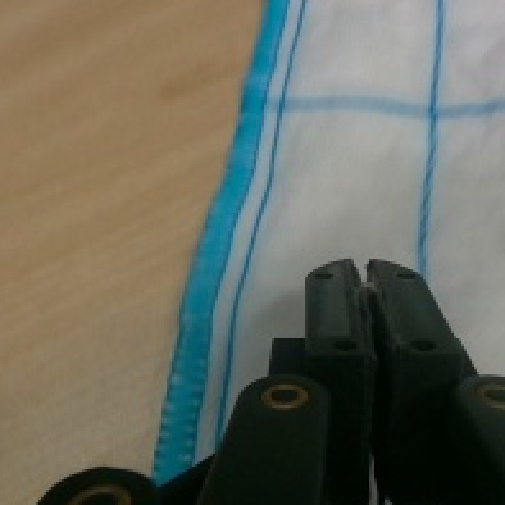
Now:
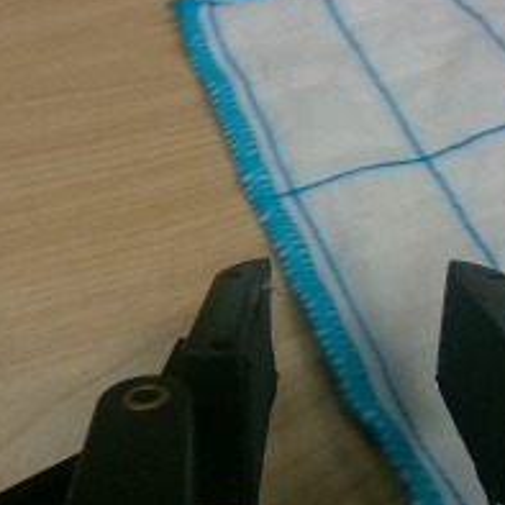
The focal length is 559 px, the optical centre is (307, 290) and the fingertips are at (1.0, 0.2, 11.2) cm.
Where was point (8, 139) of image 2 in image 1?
[14, 251]
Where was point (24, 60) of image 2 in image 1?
[8, 145]
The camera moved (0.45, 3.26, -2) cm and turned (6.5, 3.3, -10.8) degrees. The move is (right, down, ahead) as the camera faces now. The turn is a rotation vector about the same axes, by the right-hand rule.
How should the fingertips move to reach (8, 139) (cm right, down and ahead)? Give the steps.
Same point in image 1: (14, 251)
Lens distortion: small
With the camera's turn undone = (14, 251) rotated by (-6.5, -3.3, 10.8) degrees = (-19, 255)
Disparity in y = 255 − 139 = 116 px
Pixels from centre = 255 − 290 = -35 px
Depth = (focal length × move down − pixels from centre × move ahead) ÷ disparity = (559 × 3.26 − (-35) × (-2)) ÷ 116 = (1822.34 − 70) ÷ 116 = 1752.34 ÷ 116 = 15.1 cm
Right of the camera = (x − centre x) × depth ÷ focal length = (8 − 307) × 15.1 ÷ 559 = -8.1 cm
Down from the camera = (y − centre y) × depth ÷ focal length = (139 − 290) × 15.1 ÷ 559 = -4.1 cm
From the fingertips = (right, down, depth) − fingertips = (-8.1, -4.1, 15.1) − (1.0, 0.2, 11.2) = (-9.1, -4.3, 3.9) cm
Would closing now pinch that exact spot? no
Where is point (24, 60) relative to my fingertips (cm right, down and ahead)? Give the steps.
Same point in image 1: (8, 145)
Lens distortion: small
With the camera's turn undone = (8, 145) rotated by (-6.5, -3.3, 10.8) degrees = (2, 151)
Disparity in y = 151 − 60 = 91 px
Pixels from centre = 151 − 290 = -139 px
Depth = (focal length × move down − pixels from centre × move ahead) ÷ disparity = (559 × 3.26 − (-139) × (-2)) ÷ 91 = (1822.34 − 278) ÷ 91 = 1544.34 ÷ 91 = 17.0 cm
Right of the camera ≈ -8.8 cm
Down from the camera ≈ -7.0 cm
From the fingertips = (right, down, depth) − fingertips = (-8.8, -7.0, 17.0) − (1.0, 0.2, 11.2) = (-9.8, -7.2, 5.8) cm
Would closing now pinch that exact spot? no
